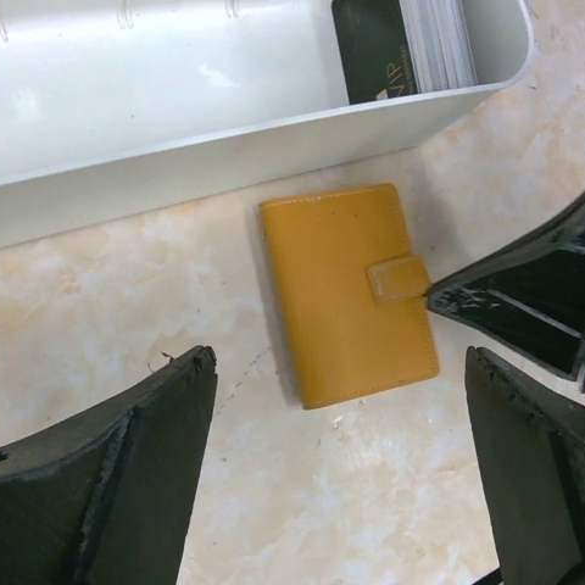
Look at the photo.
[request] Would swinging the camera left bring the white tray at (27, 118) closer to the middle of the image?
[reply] yes
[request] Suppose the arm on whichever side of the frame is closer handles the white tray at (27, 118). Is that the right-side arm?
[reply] no
